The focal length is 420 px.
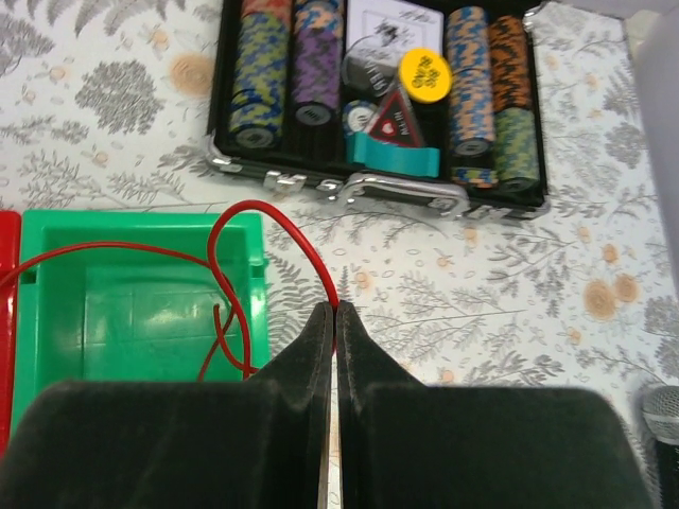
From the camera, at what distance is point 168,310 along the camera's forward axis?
0.953ft

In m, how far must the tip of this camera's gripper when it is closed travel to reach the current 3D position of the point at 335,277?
0.185

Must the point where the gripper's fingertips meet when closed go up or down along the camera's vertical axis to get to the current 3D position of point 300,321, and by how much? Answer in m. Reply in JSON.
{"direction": "down", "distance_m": 0.029}

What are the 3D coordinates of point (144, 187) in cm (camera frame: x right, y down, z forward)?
(-14.4, -5.3, 30.5)

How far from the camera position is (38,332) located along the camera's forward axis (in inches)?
7.75

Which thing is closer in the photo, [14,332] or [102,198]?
[14,332]

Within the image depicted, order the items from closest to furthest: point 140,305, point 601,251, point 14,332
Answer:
point 14,332
point 140,305
point 601,251

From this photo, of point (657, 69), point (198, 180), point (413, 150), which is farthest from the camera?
point (657, 69)

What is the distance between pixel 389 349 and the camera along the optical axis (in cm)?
33.5

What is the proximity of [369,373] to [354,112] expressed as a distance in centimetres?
30.8

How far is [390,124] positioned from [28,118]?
273 mm

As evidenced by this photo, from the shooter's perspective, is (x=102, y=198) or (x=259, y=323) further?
(x=102, y=198)

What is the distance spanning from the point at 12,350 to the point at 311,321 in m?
0.164

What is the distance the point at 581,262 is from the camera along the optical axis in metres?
0.417

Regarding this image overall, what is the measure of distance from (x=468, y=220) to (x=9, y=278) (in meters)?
0.339

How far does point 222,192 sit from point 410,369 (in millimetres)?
204

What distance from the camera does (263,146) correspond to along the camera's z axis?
1.047 feet

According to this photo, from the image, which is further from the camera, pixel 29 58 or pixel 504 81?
pixel 504 81

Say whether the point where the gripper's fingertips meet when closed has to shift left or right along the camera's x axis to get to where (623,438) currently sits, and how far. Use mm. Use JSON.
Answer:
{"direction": "right", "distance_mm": 23}

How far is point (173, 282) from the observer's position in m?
0.294

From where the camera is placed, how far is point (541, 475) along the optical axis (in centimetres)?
2.9

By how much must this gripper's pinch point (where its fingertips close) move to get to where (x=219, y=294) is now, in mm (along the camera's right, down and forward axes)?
(-86, 6, 153)

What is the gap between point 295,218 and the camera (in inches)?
13.20

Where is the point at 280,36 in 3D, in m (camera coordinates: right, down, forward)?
(-0.045, -0.171, 0.317)

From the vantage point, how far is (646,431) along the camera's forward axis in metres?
0.395

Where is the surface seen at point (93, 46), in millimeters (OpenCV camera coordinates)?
(-189, -164, 316)

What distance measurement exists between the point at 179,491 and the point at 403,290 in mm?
328
